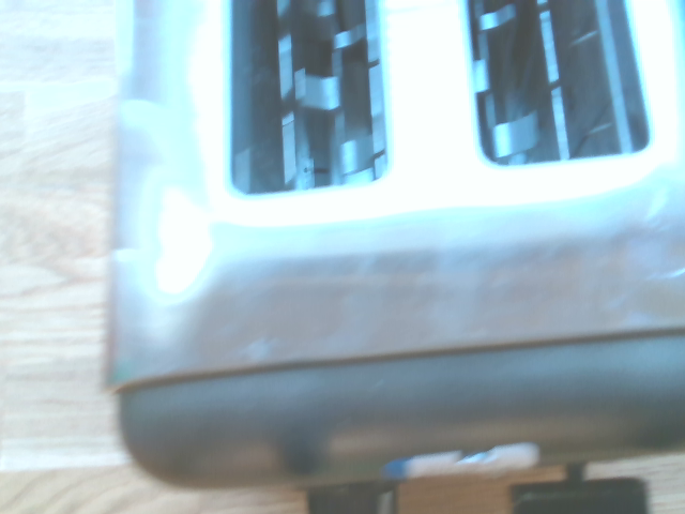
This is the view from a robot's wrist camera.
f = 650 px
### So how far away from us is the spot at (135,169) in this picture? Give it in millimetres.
161

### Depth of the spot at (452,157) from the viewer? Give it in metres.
0.144

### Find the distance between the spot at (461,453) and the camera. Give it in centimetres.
13.8

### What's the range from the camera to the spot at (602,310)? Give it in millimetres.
133

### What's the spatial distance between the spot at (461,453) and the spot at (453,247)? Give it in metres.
0.044

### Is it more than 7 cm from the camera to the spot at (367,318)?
yes

